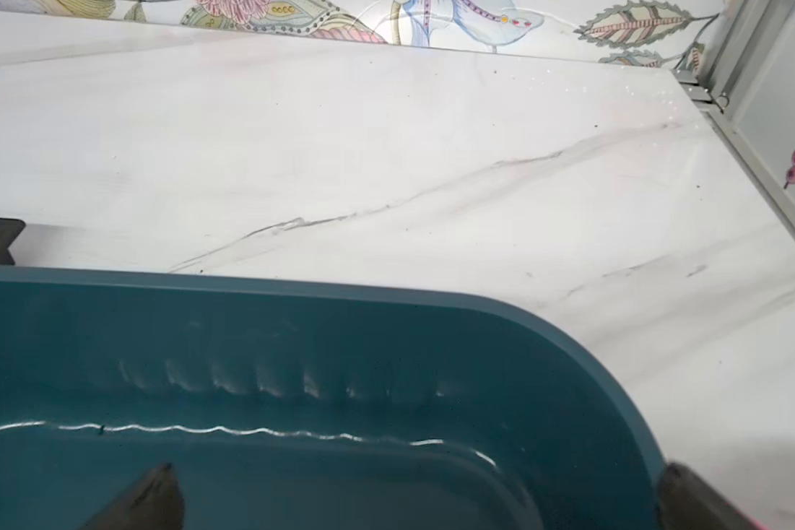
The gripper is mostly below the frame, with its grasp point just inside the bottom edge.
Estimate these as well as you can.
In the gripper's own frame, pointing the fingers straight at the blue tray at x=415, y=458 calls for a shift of 0.2 centimetres right and 6.7 centimetres down.
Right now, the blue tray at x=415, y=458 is 8.9 centimetres from the gripper tips.
